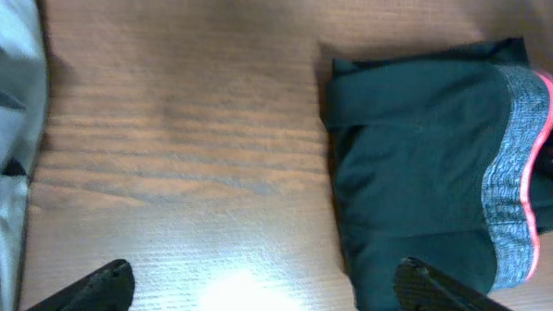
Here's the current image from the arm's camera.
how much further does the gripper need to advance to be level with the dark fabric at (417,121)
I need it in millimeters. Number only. 162
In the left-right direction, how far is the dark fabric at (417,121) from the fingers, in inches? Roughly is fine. right by 5
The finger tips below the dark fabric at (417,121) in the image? yes
